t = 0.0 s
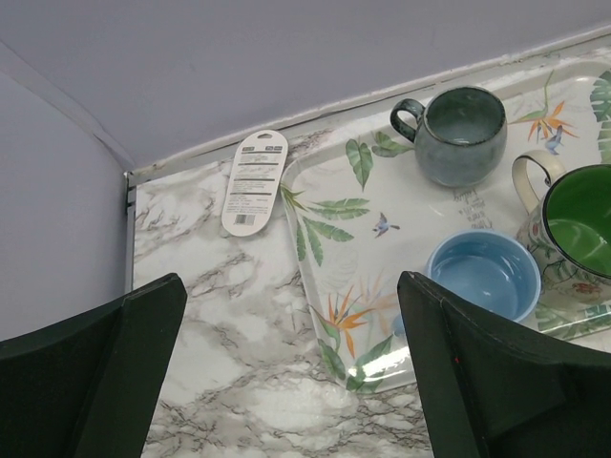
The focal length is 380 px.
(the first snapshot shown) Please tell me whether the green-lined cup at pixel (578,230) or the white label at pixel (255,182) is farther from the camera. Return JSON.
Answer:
{"value": "white label"}
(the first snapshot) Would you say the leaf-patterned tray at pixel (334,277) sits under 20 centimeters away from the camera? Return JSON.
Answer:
{"value": false}
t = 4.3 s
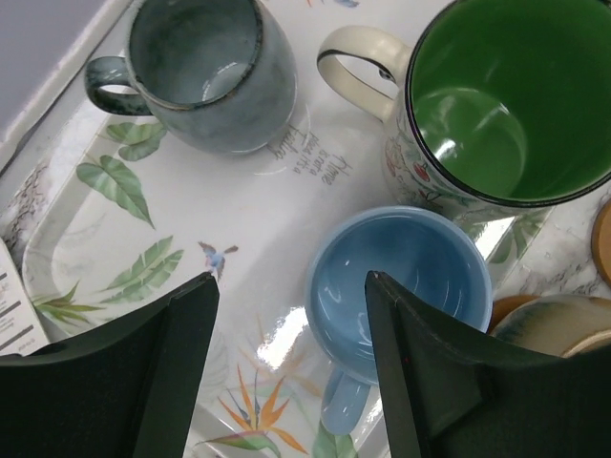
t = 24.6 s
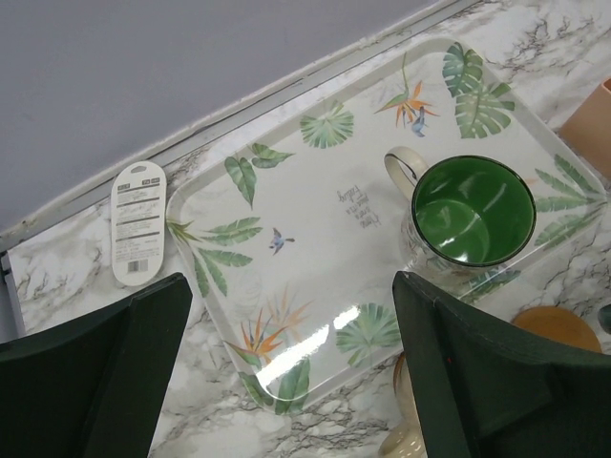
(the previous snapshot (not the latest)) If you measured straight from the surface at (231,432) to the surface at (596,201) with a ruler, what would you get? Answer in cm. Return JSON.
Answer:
{"value_cm": 31.1}
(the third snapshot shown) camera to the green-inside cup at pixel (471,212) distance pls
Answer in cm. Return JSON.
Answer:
{"value_cm": 41.4}
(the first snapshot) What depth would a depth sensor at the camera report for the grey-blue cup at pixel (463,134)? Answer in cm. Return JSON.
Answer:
{"value_cm": 40.5}
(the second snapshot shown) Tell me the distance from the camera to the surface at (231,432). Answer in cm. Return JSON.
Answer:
{"value_cm": 27.5}
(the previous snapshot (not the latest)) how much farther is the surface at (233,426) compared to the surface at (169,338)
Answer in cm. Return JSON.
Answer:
{"value_cm": 17.9}
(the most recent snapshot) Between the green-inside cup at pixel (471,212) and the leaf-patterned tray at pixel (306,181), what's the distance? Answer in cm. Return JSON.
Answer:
{"value_cm": 19.5}
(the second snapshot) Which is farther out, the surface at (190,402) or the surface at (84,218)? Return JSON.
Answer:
{"value": "surface at (84,218)"}
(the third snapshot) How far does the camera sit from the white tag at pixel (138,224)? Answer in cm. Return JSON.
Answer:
{"value_cm": 47.2}
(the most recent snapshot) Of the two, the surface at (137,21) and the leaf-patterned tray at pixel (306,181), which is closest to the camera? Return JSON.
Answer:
{"value": "surface at (137,21)"}
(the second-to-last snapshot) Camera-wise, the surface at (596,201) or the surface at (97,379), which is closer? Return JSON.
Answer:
{"value": "surface at (97,379)"}
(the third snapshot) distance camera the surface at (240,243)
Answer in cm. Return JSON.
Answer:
{"value_cm": 45.9}
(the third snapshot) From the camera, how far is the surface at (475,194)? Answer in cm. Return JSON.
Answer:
{"value_cm": 38.3}
